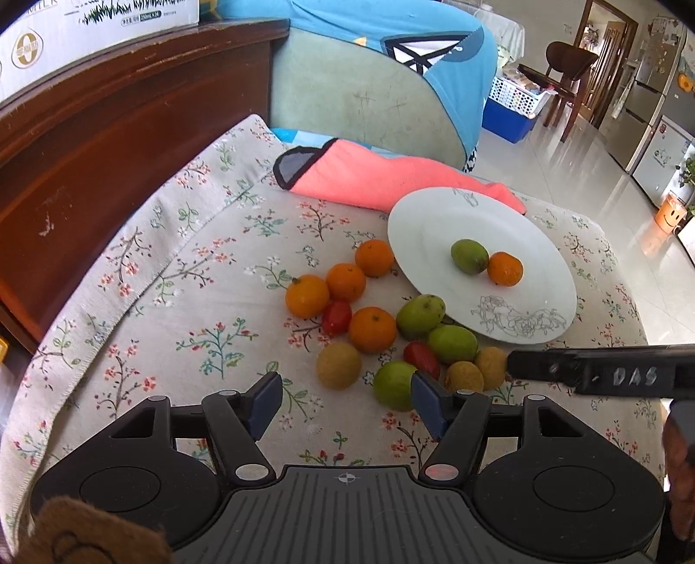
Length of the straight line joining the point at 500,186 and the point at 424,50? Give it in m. 0.209
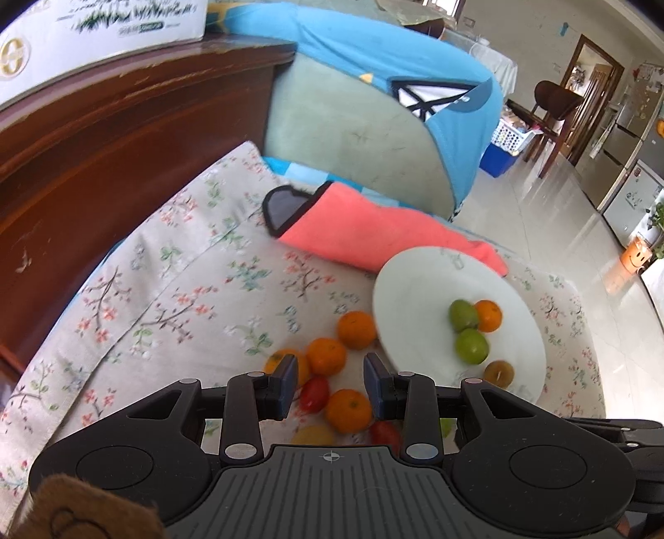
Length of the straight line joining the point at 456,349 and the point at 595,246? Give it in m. 2.166
